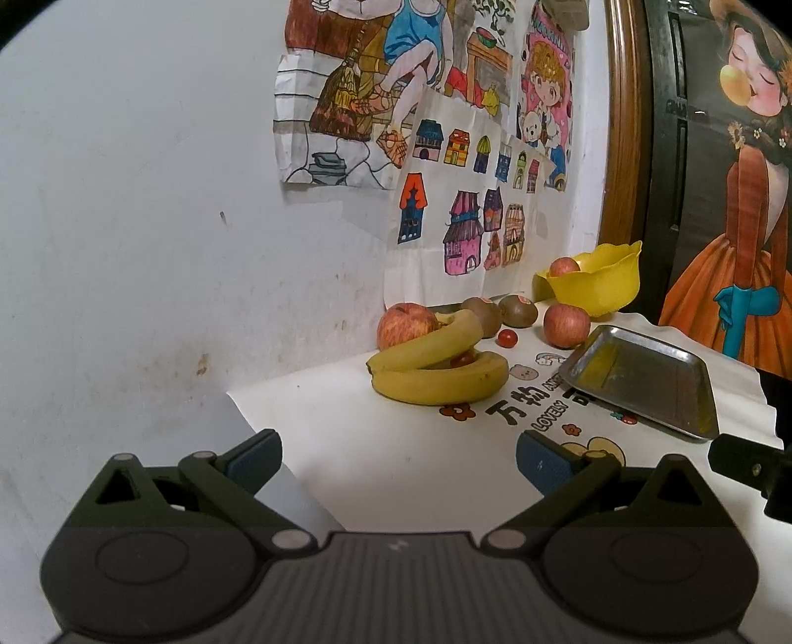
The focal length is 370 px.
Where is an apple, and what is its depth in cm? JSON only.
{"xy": [404, 322], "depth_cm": 36.2}
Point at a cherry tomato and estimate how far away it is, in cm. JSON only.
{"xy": [506, 339], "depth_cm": 45.3}
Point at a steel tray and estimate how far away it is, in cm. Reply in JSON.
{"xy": [644, 382], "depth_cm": 39.3}
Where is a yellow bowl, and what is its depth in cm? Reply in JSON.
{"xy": [594, 288], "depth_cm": 55.1}
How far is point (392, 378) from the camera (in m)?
0.317
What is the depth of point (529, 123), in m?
0.504
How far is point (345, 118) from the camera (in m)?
0.288
